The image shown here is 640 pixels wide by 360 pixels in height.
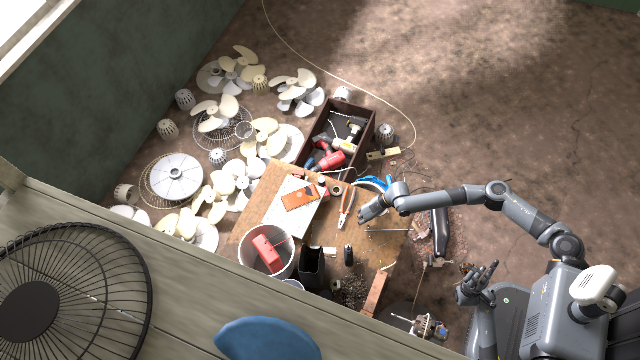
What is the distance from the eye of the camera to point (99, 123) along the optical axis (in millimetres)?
2203

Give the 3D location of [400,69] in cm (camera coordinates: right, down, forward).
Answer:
(49.7, -68.3, 271.2)

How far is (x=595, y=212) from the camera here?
7.165 feet

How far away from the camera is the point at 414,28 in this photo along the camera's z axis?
287.4 cm

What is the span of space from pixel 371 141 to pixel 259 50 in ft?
3.316

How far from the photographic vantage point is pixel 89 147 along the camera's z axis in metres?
2.192

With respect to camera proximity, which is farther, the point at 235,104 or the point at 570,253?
the point at 235,104

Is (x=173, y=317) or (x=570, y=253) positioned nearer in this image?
(x=173, y=317)

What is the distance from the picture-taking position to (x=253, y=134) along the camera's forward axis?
242.4 cm

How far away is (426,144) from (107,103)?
66.43 inches

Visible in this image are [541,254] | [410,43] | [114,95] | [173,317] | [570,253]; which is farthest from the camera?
[410,43]

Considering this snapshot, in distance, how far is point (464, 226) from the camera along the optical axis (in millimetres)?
2188

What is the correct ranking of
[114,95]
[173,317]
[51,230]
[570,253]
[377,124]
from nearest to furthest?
[173,317], [51,230], [570,253], [114,95], [377,124]

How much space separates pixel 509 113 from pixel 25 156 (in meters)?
2.436

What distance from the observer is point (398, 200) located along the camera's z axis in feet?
5.422

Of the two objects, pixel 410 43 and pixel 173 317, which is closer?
pixel 173 317

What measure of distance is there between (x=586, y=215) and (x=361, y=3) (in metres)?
1.929

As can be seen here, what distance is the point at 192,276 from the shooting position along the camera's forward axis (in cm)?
78.4

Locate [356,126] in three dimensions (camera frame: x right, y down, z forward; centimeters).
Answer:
(19.4, -28.4, 232.9)

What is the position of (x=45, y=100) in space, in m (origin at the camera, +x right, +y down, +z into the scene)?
(-1.173, -0.340, 1.875)

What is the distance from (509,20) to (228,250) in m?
2.324

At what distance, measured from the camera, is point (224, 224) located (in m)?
2.280

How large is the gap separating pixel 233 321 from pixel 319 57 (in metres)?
2.334
